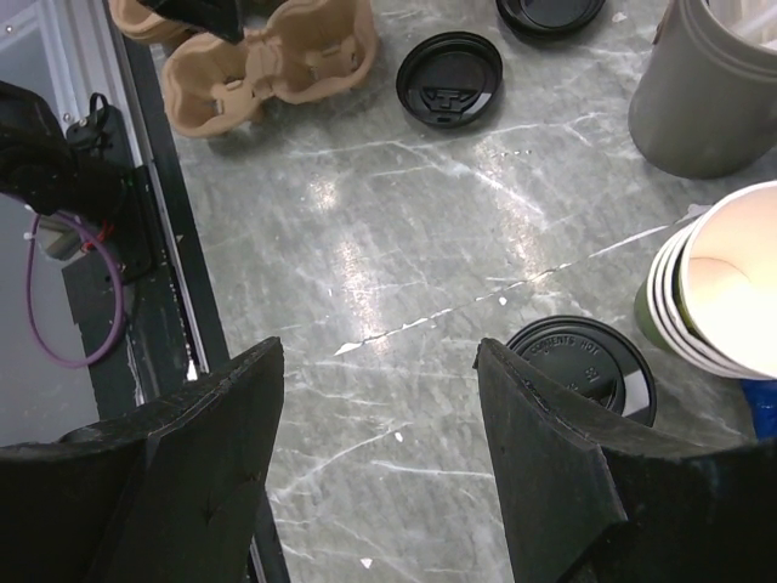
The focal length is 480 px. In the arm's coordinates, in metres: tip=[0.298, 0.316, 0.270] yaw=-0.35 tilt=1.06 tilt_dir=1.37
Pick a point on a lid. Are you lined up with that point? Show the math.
Lid: pixel (449, 78)
Where the gripper would land if lowered vertically: (474, 359)
Gap right in the image ≈ -0.013 m
Gap up in the image ≈ 0.246 m
Image right, in the arm's axes = (cos(yaw), sin(yaw)) = (cos(-0.35), sin(-0.35)) = (0.939, -0.343)
Image up, in the arm's axes = (-sin(yaw), cos(yaw)) = (0.343, 0.939)
Move = gap right × image right + gap up × image up = -0.013 × (0.939, -0.343) + 0.246 × (0.343, 0.939) = (0.072, 0.235) m
New position = tip + move = (0.298, 0.316) + (0.072, 0.235) = (0.370, 0.551) m
Distance to move = √(0.072² + 0.235²) = 0.246 m
Lined up (within 0.02 m)? 0.246 ≥ 0.02, so no
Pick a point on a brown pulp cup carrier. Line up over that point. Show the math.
Brown pulp cup carrier: pixel (313, 51)
Where the gripper would land if lowered vertically: (474, 359)
Gap right in the image ≈ -0.147 m
Gap up in the image ≈ 0.299 m
Image right, in the arm's axes = (cos(yaw), sin(yaw)) = (cos(-0.35), sin(-0.35)) = (0.939, -0.343)
Image up, in the arm's axes = (-sin(yaw), cos(yaw)) = (0.343, 0.939)
Move = gap right × image right + gap up × image up = -0.147 × (0.939, -0.343) + 0.299 × (0.343, 0.939) = (-0.035, 0.331) m
New position = tip + move = (0.298, 0.316) + (-0.035, 0.331) = (0.263, 0.647) m
Distance to move = √((-0.035)² + 0.331²) = 0.333 m
Already lined up (within 0.02 m)? 0.333 ≥ 0.02, so no
